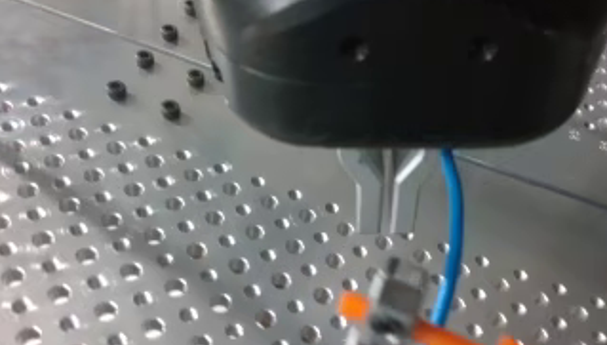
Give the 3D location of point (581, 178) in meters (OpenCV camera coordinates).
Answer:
(0.167, 0.003, 0.339)

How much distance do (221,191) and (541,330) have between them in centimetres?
16.8

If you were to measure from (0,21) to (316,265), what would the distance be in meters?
0.23

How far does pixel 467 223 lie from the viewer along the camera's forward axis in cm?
30.2

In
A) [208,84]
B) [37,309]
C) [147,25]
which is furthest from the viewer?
[147,25]

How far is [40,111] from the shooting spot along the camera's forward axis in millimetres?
306

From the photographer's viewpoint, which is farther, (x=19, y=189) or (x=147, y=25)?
(x=147, y=25)

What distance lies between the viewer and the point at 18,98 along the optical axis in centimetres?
30.9

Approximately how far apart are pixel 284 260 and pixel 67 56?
6.83 inches

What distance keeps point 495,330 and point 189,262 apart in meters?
0.14

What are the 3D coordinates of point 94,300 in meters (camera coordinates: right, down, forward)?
(-0.085, 0.052, 0.242)

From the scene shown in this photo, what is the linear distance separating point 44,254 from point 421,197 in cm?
18.2

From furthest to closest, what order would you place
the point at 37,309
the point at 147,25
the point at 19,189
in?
the point at 147,25
the point at 19,189
the point at 37,309

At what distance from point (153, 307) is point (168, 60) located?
0.16 m

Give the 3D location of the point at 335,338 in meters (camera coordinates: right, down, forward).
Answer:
(0.014, 0.071, 0.247)

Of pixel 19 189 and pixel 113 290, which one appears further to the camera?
pixel 19 189

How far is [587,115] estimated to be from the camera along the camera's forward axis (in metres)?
0.38

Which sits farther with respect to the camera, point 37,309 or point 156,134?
point 156,134

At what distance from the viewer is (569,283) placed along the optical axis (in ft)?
0.94

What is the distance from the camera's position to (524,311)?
27.2 cm

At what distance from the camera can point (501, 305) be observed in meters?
0.27

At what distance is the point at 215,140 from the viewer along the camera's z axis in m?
0.31

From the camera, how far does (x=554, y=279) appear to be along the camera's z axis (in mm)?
286
